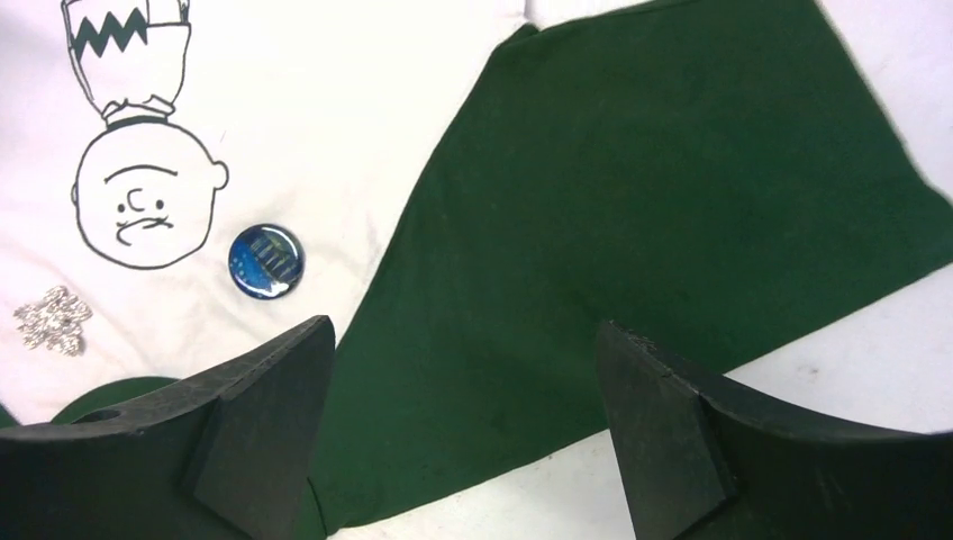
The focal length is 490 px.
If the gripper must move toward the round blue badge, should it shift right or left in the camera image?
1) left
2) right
1
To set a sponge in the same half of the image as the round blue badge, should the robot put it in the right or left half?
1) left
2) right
1
